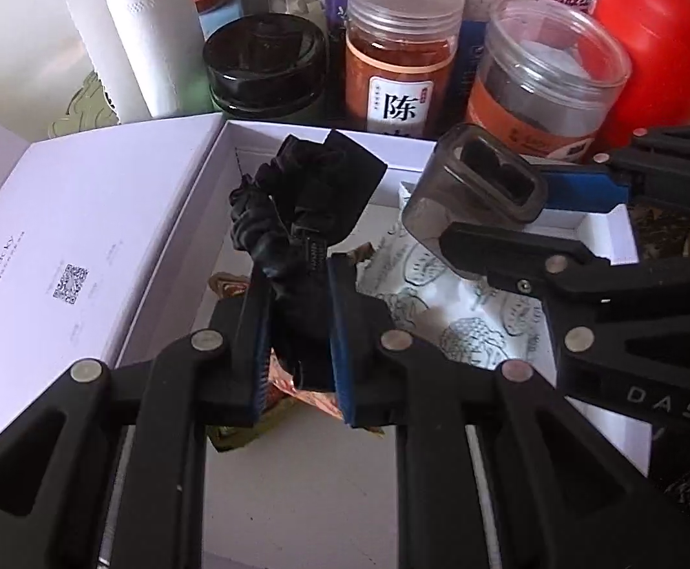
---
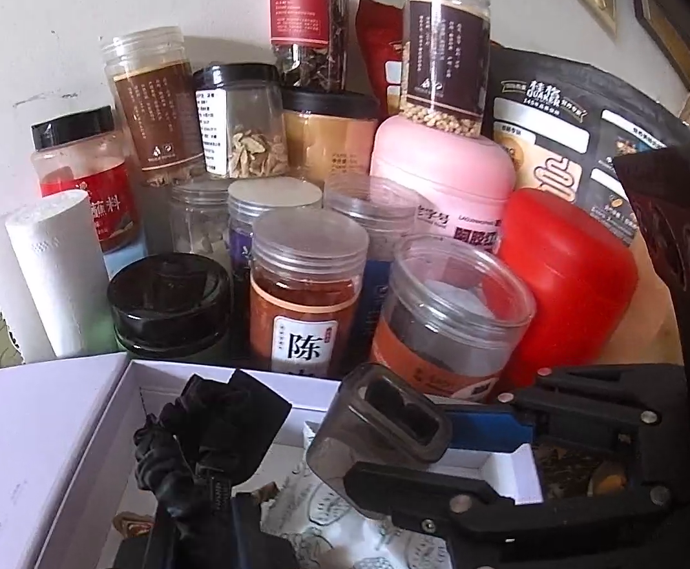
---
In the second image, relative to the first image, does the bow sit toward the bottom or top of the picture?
bottom

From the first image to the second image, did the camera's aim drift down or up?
up

